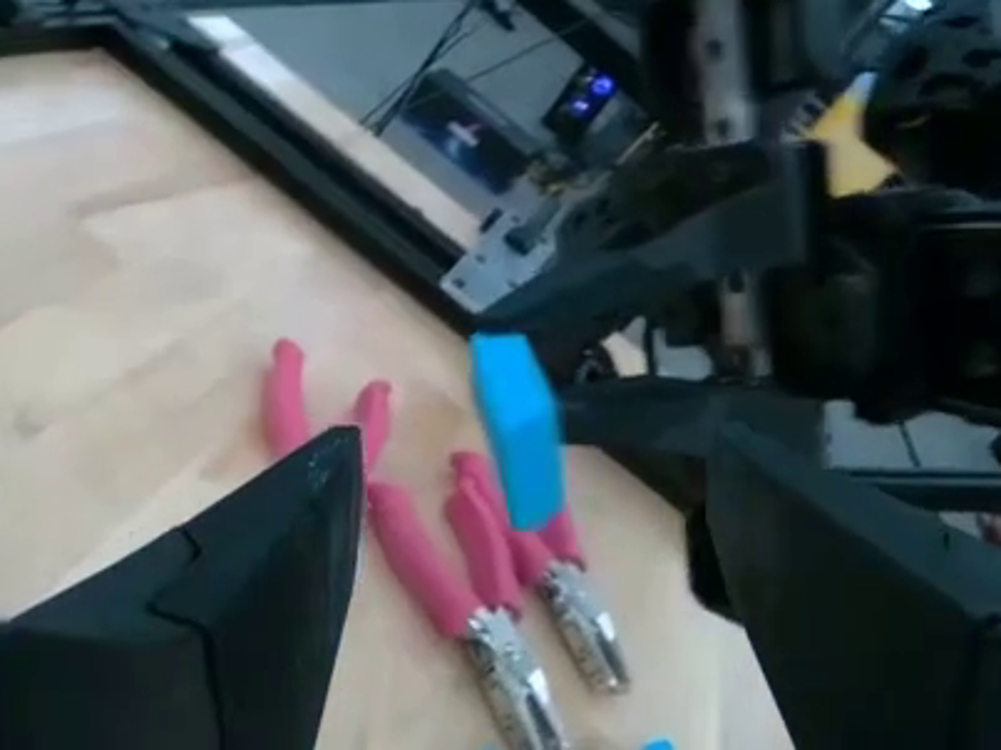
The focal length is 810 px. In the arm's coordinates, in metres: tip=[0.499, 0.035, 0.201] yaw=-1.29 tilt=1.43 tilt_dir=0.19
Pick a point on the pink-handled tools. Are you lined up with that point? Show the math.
Pink-handled tools: at (411, 527)
Spot straight below the gripper: below the image
Gap right in the image ≈ 0.080 m
Gap up in the image ≈ 0.177 m
Image right, in the arm's axes = (cos(yaw), sin(yaw)) = (cos(-1.29), sin(-1.29)) = (0.277, -0.961)
Image up, in the arm's axes = (-sin(yaw), cos(yaw)) = (0.961, 0.277)
Move = gap right · image right + gap up · image up = 0.080 · (0.277, -0.961) + 0.177 · (0.961, 0.277) = (0.192, -0.028) m
Goal = tip + move = (0.499, 0.035) + (0.192, -0.028) = (0.691, 0.007) m
Distance to move = √(0.192² + (-0.028)²) = 0.194 m
Lined up (within 0.02 m)? 0.194 ≥ 0.02, so no
